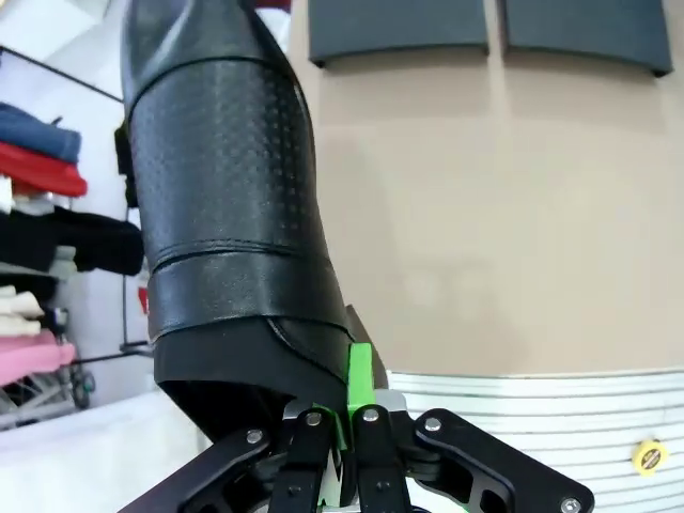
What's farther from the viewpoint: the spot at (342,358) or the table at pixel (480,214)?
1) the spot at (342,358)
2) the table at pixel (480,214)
2
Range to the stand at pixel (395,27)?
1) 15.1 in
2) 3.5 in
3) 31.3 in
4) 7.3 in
1
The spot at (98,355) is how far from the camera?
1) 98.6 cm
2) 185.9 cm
2
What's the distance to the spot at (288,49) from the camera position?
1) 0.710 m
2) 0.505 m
2
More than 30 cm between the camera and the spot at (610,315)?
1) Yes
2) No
1
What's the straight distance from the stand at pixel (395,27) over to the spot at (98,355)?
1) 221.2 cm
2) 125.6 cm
1
